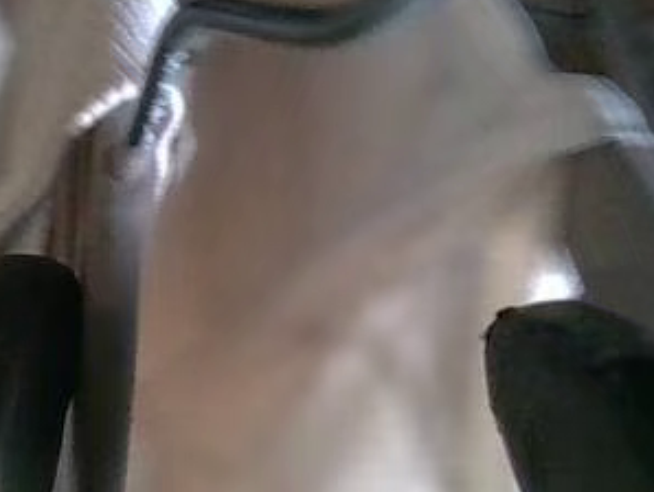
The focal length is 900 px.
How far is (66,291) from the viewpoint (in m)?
0.089

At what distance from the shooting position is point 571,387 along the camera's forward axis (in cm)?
8.6

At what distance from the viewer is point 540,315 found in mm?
100

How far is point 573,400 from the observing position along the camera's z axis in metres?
0.085

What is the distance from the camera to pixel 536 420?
94mm

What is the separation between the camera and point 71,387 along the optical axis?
9.2cm

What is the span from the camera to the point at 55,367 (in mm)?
87

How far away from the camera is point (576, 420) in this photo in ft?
0.278

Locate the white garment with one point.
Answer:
(350,431)
